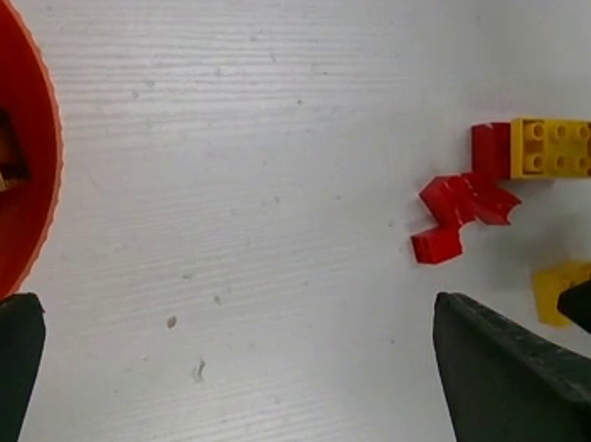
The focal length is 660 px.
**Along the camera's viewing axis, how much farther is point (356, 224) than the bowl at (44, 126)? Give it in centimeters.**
15

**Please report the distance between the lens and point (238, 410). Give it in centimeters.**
32

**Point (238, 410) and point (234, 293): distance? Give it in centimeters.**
6

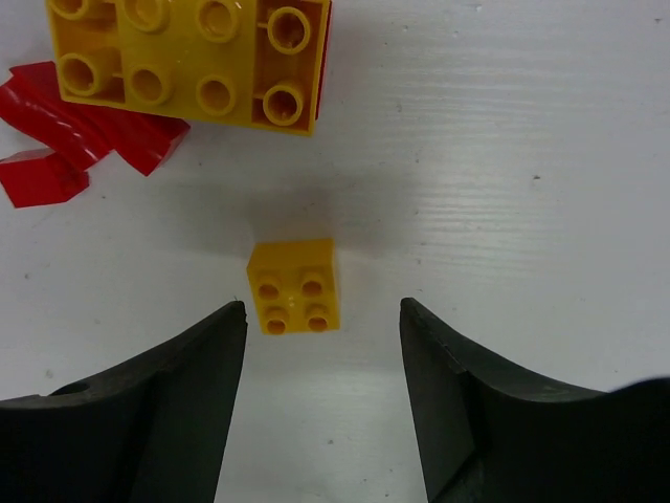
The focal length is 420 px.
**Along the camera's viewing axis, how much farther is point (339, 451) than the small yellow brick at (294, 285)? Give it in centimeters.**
8

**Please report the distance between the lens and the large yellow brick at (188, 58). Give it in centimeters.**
10

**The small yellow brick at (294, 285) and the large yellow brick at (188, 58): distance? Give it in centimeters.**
8

